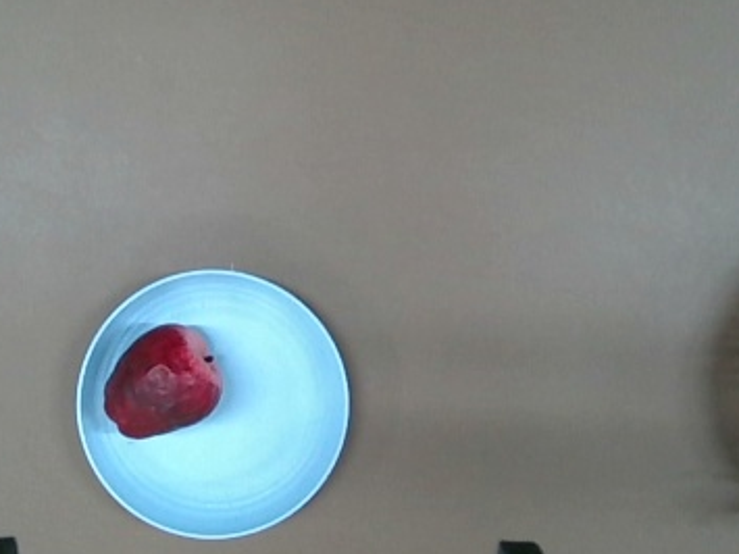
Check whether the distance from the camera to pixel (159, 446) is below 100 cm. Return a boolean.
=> true
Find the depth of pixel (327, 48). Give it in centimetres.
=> around 61.1 cm
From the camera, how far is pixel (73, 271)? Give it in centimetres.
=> around 59.0 cm
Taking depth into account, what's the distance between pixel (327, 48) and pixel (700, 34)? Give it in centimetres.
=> around 29.2 cm
